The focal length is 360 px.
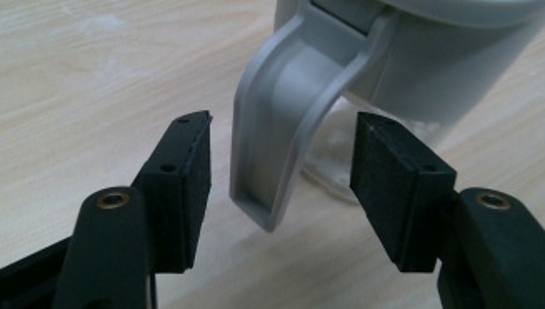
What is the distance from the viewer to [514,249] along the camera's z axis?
62mm

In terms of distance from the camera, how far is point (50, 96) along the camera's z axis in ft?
0.61

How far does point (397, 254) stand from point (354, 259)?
7.2 cm

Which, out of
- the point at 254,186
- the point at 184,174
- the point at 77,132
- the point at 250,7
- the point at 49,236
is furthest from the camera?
the point at 250,7

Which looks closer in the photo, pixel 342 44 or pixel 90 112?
pixel 342 44

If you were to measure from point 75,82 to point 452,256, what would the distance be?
0.638 feet

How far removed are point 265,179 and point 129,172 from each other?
9.0cm

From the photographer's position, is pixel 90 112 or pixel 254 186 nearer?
pixel 254 186

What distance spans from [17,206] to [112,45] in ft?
0.33

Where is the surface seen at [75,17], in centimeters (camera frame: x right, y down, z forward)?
(-12.2, -8.5, 21.6)

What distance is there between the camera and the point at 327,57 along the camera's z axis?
0.09 m

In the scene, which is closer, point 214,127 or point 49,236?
point 49,236

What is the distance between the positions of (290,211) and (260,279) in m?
0.03

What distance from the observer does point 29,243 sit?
5.90 inches

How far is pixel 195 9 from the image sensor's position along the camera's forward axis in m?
0.23

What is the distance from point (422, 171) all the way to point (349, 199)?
8.9 centimetres

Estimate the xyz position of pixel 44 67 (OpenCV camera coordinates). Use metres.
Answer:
(-0.128, -0.049, 0.196)

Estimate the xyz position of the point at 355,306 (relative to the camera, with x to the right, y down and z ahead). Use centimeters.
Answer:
(3.3, 6.0, 14.7)

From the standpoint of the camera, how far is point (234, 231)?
0.518ft

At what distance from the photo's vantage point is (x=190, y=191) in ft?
0.28

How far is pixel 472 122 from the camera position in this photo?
7.67 inches

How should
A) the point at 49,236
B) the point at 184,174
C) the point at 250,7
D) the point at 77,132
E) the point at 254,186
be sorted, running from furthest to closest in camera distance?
the point at 250,7
the point at 77,132
the point at 49,236
the point at 254,186
the point at 184,174

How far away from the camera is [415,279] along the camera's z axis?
0.15m
